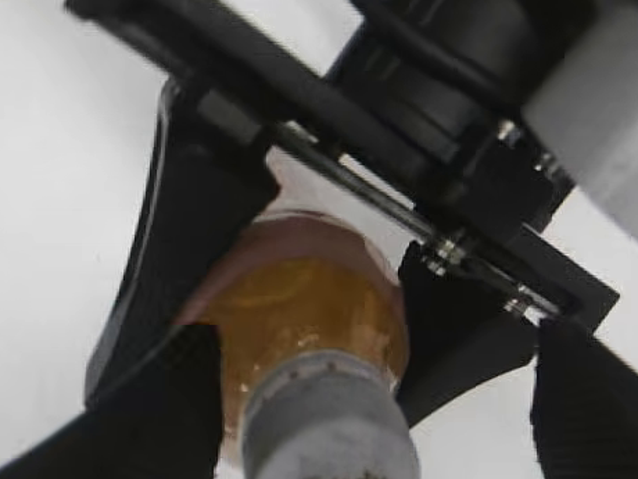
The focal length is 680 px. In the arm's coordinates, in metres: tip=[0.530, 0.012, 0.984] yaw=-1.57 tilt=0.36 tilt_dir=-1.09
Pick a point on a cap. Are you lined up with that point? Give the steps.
Cap: pixel (332, 461)
Spot straight below the gripper: (383, 375)
Error right in the picture: about -0.014 m
Error up in the picture: about -0.003 m
Picture right, in the arm's axes = (cos(yaw), sin(yaw)) = (cos(-1.57), sin(-1.57)) = (0.001, -1.000)
Picture up, in the arm's axes = (-sin(yaw), cos(yaw)) = (1.000, 0.001)
Move = error right * picture right + error up * picture up = -0.014 * (0.001, -1.000) + (-0.003) * (1.000, 0.001) = (-0.003, 0.014) m
New position = tip + move = (0.530, 0.012) + (-0.003, 0.014) = (0.527, 0.026) m
Length of the move = sqrt((-0.003)^2 + 0.014^2) = 0.014 m
Lined up (within 0.02 m)? 0.014 < 0.02, so yes
